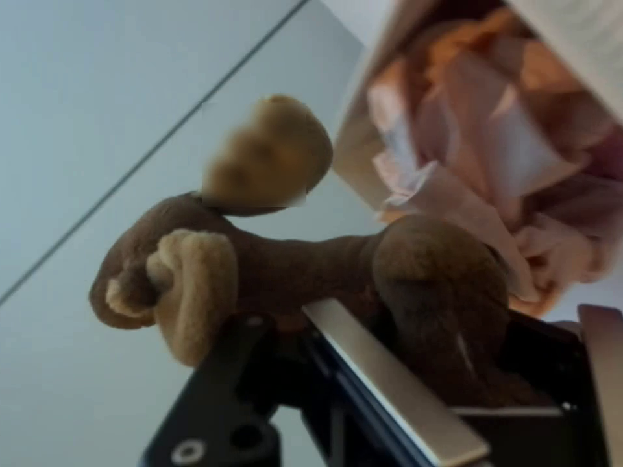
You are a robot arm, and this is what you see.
> What distance separates point x=98, y=417 from the camera? A rough figure will do.
Roughly 68 cm.
> How far off is point x=177, y=145 from point x=98, y=417? A rough figure will do.
Roughly 39 cm.
> please estimate depth for point x=319, y=98
A rough figure will do.
Roughly 68 cm.
> What's the as-the-crow-flies distance from point x=28, y=219 to point x=67, y=236? A rough figure will do.
Roughly 6 cm.
> Find out if point x=28, y=219 is farther than 28 cm from the camera
Yes.
> Between point x=57, y=272 and point x=319, y=98, how far is it? A rough figure will do.
Roughly 44 cm.
> please estimate depth for point x=57, y=272
A rough figure will do.
Roughly 68 cm.
